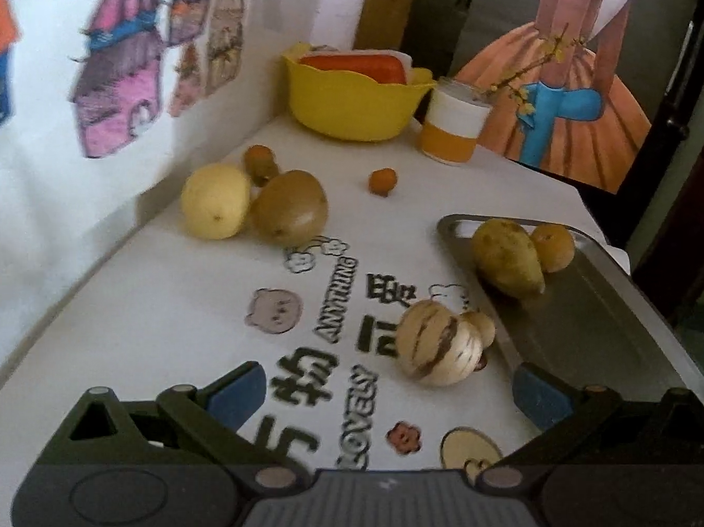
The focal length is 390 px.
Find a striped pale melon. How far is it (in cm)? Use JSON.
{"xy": [439, 346], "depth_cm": 19.4}
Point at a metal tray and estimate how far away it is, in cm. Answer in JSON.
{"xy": [593, 329], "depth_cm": 29.6}
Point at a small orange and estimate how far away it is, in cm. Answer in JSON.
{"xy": [552, 240], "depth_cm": 32.6}
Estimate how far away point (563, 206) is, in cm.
51.5
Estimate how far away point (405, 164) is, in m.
0.470
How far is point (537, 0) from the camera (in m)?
0.651
